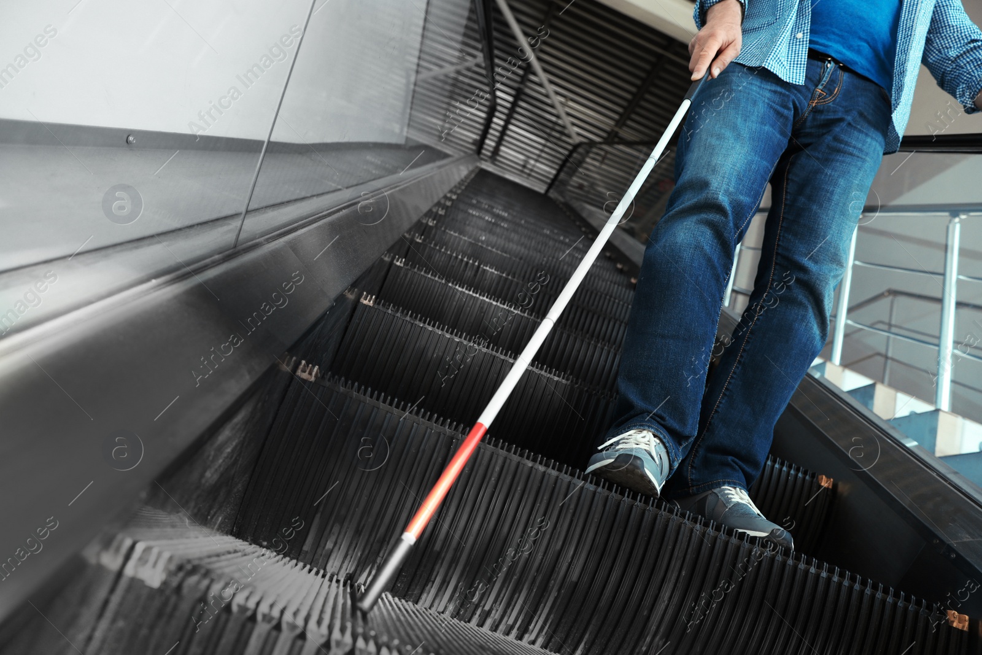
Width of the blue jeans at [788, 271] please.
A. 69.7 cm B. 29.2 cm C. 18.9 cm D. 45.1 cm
D
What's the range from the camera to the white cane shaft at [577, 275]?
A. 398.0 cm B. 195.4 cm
B
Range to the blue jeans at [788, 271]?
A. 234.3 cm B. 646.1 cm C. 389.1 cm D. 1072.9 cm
A
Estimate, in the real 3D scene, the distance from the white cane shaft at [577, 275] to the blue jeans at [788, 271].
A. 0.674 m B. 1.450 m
A
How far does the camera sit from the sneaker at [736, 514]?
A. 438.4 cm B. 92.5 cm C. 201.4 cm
C
